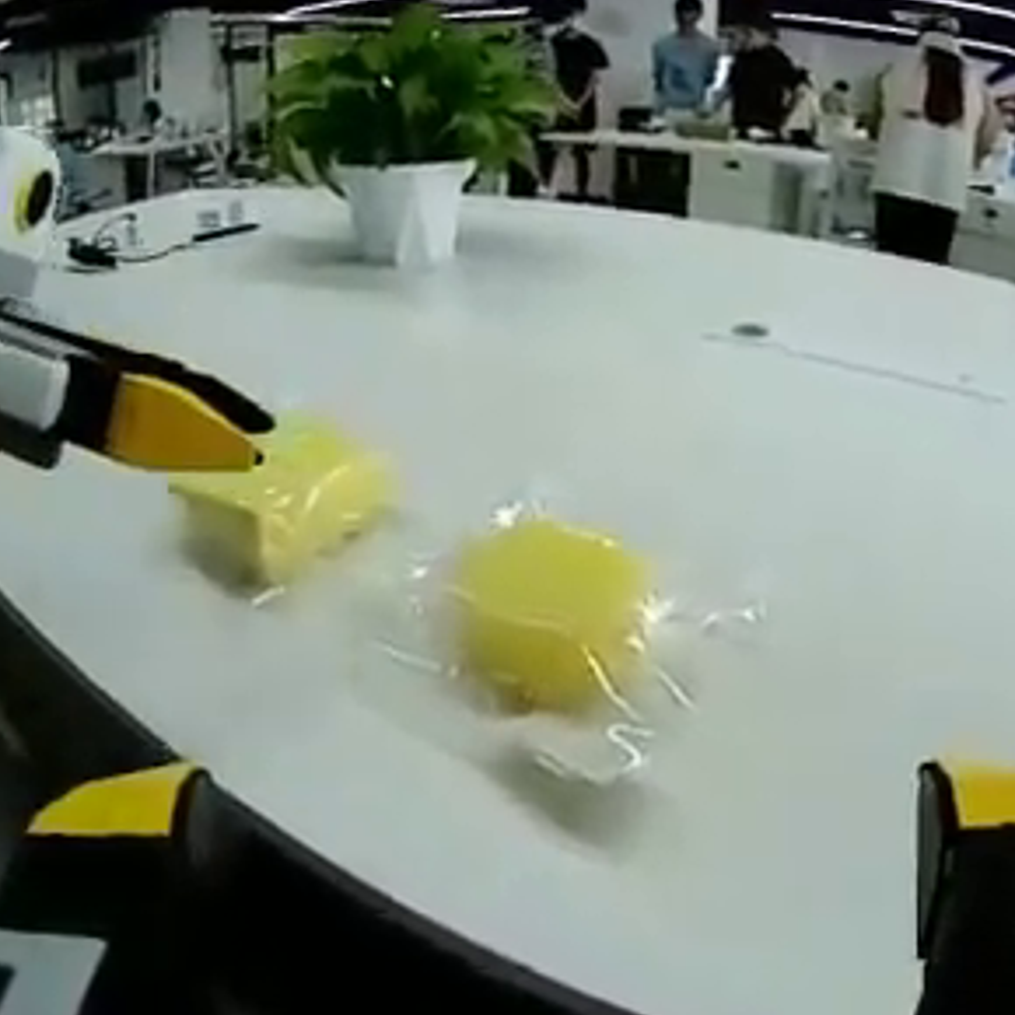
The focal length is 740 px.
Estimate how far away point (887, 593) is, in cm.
33.2
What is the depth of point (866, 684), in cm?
28.0
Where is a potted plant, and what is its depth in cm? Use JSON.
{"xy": [393, 113], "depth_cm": 76.1}
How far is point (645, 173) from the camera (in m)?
3.68
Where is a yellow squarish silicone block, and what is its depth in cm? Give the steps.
Location: (547, 589)
Edges: (460, 614), (642, 614)
Size in pixels = 642 − 460 = 182 px
Actual size ≈ 6.8 cm
Distance from the camera = focal length × actual size / size in pixels = 740 × 6.8 / 182 = 27.6 cm
